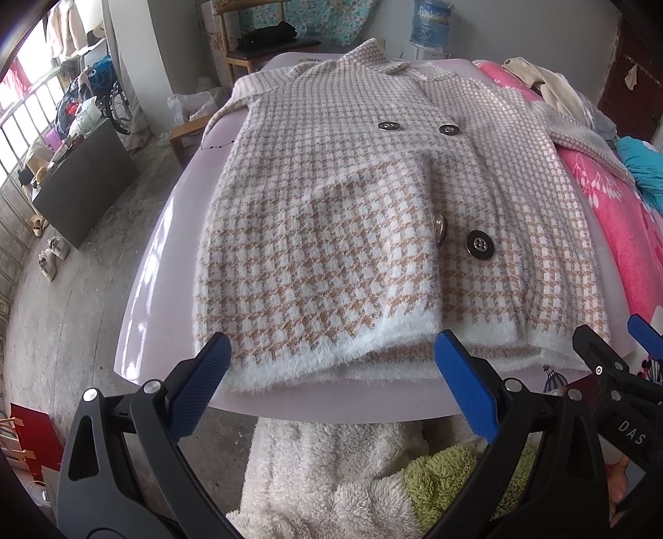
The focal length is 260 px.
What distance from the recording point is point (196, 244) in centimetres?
21.8

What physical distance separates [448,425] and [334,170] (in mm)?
253

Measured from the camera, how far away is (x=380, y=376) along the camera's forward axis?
0.160 m

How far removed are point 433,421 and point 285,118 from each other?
1.218 ft

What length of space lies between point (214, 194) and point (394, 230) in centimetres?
17.4

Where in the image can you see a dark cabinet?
(86, 186)

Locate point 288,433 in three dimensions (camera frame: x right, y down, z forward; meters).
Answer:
(-0.034, 0.127, 0.159)

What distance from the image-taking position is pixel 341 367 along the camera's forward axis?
6.27 inches

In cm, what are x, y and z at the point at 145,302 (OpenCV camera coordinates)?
(-18.3, 3.7, 19.7)

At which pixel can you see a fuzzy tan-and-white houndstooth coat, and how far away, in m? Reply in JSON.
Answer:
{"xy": [314, 231], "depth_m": 0.200}

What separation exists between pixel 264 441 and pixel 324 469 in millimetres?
61

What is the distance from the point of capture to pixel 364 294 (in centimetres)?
17.8

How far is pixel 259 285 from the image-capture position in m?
0.183

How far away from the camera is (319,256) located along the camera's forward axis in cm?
19.1

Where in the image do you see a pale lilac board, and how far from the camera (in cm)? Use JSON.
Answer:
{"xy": [165, 257], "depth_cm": 21.6}

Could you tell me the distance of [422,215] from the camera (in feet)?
0.587

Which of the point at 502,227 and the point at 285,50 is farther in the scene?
the point at 285,50

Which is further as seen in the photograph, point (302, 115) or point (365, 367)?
point (302, 115)

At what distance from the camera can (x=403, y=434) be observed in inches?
6.01

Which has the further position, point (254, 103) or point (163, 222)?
point (254, 103)
